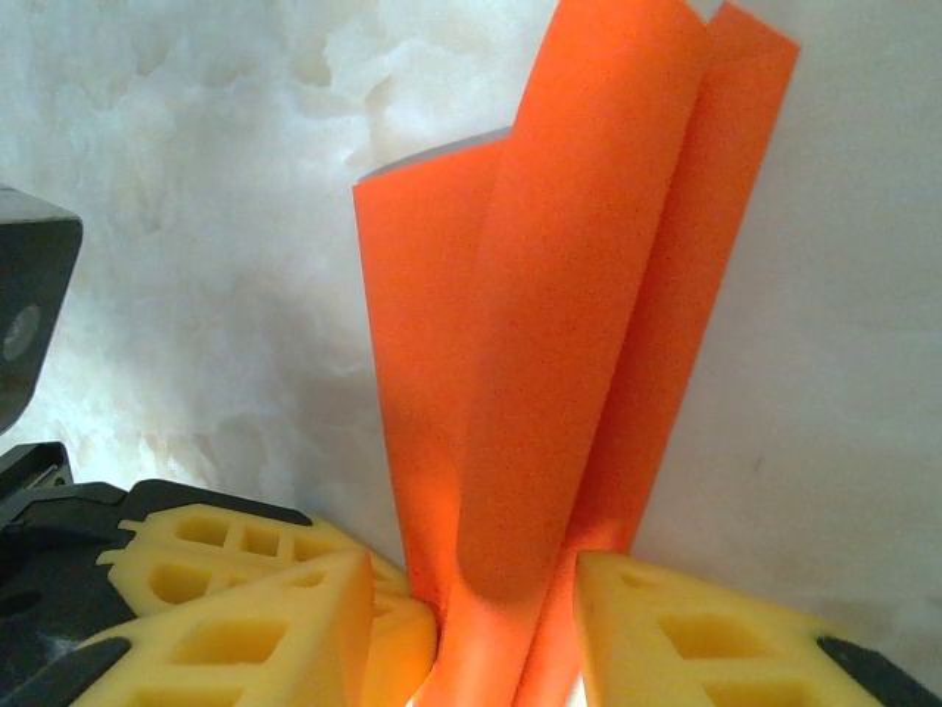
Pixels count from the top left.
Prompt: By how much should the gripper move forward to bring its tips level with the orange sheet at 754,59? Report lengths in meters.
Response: 0.013

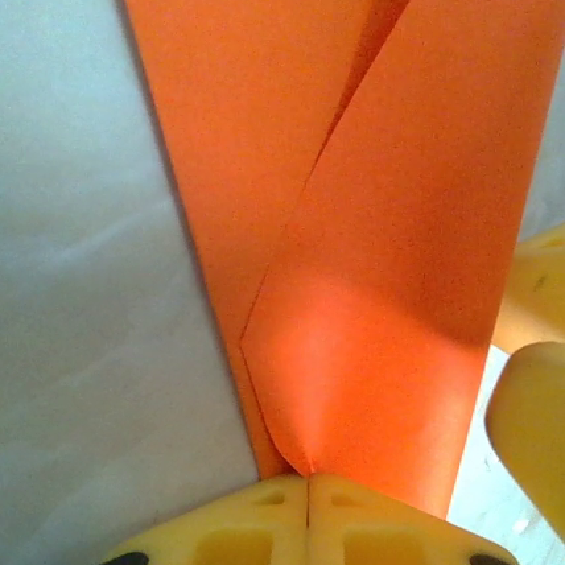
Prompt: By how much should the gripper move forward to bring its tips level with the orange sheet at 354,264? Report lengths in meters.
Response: 0.007

